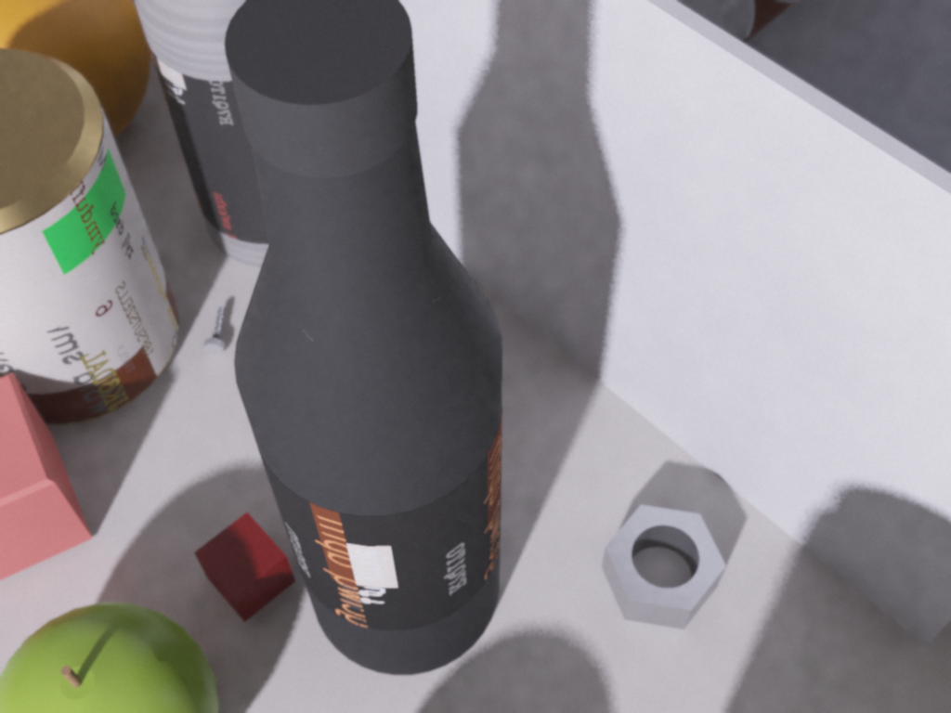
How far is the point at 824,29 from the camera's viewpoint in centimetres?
51.8

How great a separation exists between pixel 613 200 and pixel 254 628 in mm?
172

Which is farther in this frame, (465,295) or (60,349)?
(60,349)

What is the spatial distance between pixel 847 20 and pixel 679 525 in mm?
257

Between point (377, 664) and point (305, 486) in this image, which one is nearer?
point (305, 486)

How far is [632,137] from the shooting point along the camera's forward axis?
32.6 cm

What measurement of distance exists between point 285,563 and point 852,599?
7.00 inches

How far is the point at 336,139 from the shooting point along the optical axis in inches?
7.67

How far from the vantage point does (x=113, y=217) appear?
1.205 ft

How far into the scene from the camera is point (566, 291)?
0.407 meters

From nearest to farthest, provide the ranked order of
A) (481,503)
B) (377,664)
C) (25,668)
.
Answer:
(481,503) < (25,668) < (377,664)

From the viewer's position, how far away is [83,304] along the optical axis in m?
0.374

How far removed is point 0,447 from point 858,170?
0.257m

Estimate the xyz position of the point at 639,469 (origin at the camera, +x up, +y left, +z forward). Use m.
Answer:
(-0.038, -0.055, 0.412)

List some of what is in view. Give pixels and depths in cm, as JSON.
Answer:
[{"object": "cube", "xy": [245, 566], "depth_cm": 37.3}, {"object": "bolt", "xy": [215, 342], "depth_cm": 43.3}]

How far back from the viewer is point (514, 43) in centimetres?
33.9

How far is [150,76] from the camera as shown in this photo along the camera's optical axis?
51.2 centimetres

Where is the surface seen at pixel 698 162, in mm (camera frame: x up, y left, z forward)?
(49, -57, 311)
